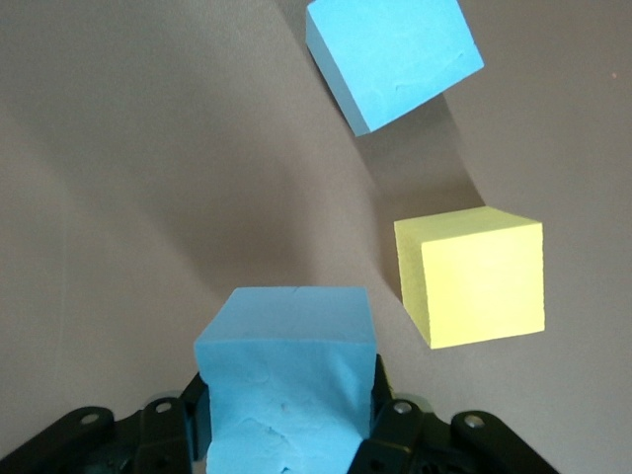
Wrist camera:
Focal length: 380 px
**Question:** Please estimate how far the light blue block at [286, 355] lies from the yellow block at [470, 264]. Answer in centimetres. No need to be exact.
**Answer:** 11

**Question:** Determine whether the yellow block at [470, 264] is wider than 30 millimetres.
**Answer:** yep

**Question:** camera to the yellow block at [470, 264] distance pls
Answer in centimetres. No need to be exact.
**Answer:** 19

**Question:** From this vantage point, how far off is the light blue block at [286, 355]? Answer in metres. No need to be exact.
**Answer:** 0.13

